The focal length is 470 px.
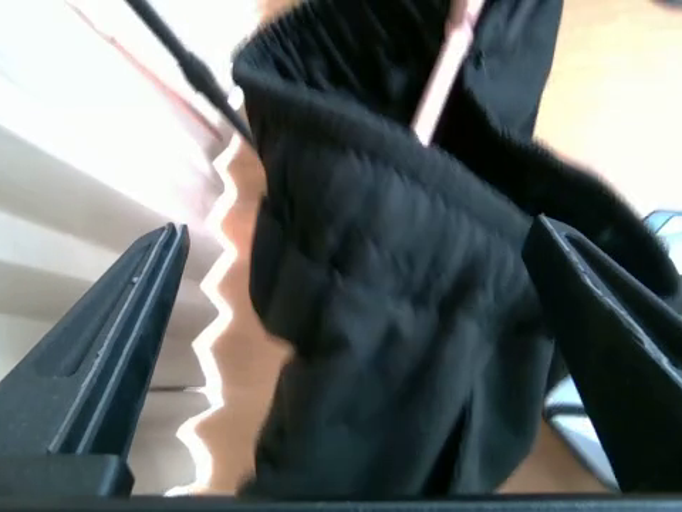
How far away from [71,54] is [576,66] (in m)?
1.311

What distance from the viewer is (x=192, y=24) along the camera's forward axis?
1.334 m

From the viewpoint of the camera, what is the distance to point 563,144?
131.1 cm

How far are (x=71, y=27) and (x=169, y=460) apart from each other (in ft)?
3.456

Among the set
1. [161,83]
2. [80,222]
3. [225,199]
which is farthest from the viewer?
[225,199]

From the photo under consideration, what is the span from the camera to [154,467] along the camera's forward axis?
1.145 meters

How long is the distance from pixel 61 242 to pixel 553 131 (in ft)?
4.198

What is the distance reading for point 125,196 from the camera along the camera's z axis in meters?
1.063

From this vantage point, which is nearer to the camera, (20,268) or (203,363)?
(20,268)

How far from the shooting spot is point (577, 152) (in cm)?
129.4

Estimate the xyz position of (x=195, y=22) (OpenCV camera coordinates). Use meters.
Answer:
(-0.431, -0.690, 1.348)

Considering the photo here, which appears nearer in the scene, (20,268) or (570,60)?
(20,268)

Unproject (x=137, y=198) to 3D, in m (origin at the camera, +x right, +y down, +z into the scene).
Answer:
(-0.498, -0.140, 1.109)

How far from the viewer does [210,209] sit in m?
1.484

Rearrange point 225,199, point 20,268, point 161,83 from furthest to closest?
point 225,199
point 161,83
point 20,268

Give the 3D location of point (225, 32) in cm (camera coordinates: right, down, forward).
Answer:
(-38.0, -73.1, 149.6)

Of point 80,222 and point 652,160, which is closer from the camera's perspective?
point 80,222

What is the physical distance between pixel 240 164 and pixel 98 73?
603 millimetres

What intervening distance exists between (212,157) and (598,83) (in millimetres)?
1154

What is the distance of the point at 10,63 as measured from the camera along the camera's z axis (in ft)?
2.590

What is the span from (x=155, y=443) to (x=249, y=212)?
71.9 centimetres

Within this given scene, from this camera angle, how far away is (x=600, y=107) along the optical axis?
131.5 centimetres

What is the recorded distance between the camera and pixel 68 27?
0.901 metres
